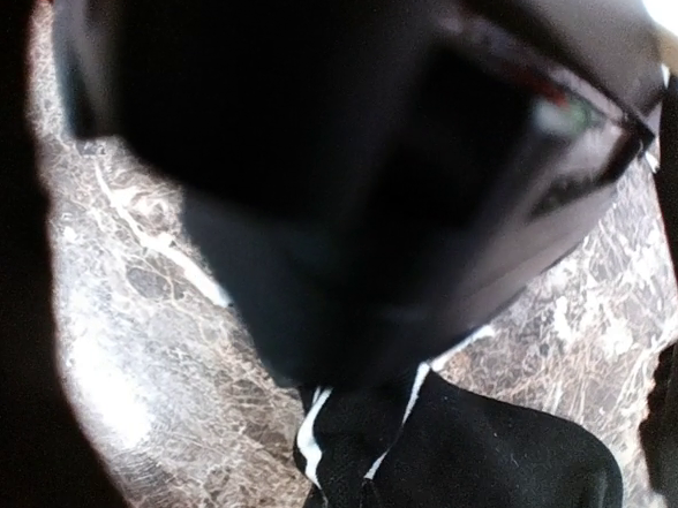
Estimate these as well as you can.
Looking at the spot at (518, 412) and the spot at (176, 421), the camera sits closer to the spot at (176, 421).
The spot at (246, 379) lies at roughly 9.8 cm from the camera.
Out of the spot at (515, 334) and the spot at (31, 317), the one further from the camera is the spot at (515, 334).
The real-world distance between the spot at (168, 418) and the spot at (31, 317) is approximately 4.7 cm.
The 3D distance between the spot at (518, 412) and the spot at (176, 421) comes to 10.9 cm.
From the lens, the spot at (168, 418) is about 9.2 cm away.
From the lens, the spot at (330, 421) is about 8.4 cm away.
